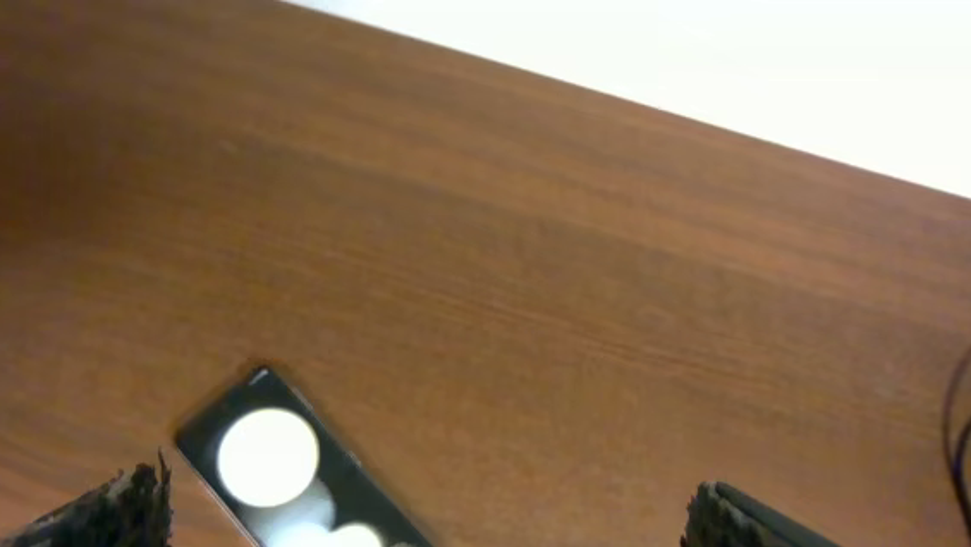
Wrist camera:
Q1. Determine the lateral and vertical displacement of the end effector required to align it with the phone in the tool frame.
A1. left 0.06 meters and down 0.18 meters

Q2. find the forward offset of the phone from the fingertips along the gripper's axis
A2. 0.16 meters

